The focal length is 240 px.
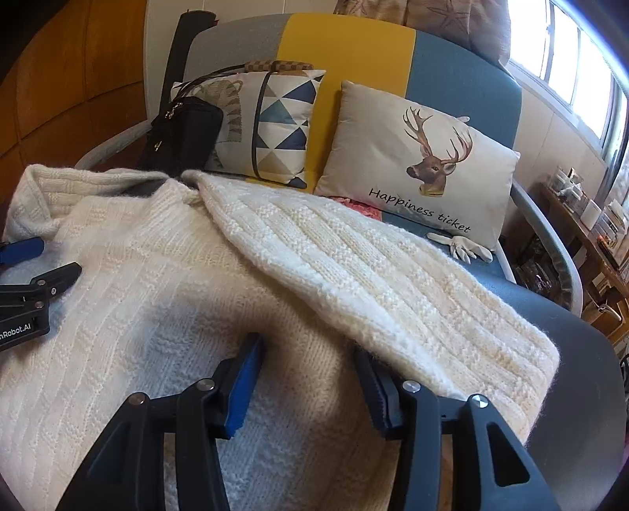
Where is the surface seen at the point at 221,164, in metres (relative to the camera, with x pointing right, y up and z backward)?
(-0.248, 0.310, -0.604)

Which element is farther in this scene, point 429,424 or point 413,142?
point 413,142

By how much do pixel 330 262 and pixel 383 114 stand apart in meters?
0.50

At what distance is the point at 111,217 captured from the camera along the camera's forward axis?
172 millimetres

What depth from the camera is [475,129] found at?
44.2 centimetres

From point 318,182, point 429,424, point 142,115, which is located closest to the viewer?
point 429,424

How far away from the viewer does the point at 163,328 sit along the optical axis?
12.3 centimetres

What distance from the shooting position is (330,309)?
0.12 metres

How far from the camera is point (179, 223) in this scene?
0.18 meters

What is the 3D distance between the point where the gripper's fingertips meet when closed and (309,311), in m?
0.02

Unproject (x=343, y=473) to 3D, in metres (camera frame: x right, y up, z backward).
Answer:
(0.017, -0.098, -0.089)

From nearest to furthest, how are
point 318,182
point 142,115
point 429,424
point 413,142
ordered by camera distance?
point 429,424 → point 413,142 → point 318,182 → point 142,115

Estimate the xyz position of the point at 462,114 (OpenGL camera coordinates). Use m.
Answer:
(0.423, 0.441, -0.461)

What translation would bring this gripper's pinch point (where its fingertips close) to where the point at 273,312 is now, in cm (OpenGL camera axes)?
(-2.2, 1.4, -1.0)

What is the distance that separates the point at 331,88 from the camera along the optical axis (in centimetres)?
51.5

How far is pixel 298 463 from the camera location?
9.2 cm

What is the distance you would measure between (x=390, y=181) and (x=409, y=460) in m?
0.56

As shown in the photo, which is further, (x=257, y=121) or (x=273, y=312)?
(x=257, y=121)

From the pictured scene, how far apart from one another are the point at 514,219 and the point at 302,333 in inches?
51.58

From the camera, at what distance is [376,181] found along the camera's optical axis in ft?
1.72

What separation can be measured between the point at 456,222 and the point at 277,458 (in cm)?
62.1

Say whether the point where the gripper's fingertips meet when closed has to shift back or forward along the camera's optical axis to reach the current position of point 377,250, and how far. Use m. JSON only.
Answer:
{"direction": "forward", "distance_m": 0.039}

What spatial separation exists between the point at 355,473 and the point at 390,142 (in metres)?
0.58

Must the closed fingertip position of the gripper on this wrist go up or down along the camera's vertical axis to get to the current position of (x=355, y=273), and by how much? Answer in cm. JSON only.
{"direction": "up", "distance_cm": 3.7}

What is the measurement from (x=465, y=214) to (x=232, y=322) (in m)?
0.60

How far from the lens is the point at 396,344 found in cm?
10.0

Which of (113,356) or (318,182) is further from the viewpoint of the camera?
(318,182)
